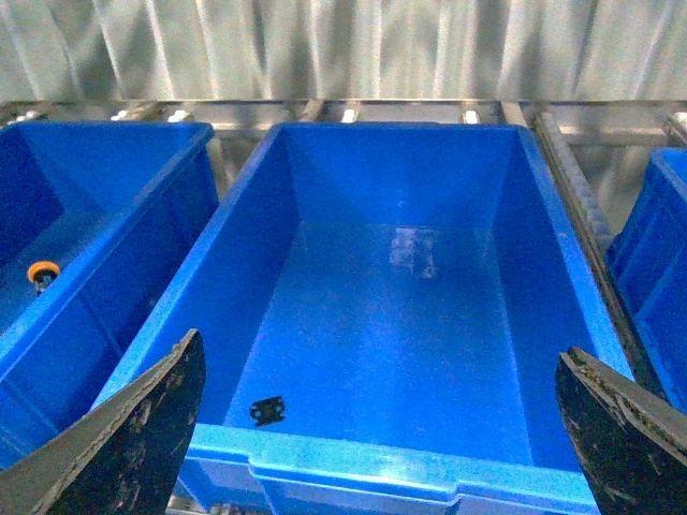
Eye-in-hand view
lens-to-box at (429, 467) distance: 235 millimeters
est. distance point (642, 440) to the box at (429, 467): 183 millimeters
depth offset point (417, 464) relative to point (642, 440): 165 millimeters
point (462, 417) depth (from camera): 451 millimeters
greater camera distance (point (352, 279), point (225, 452)): Point (352, 279)
point (506, 271) z-depth: 584 millimeters
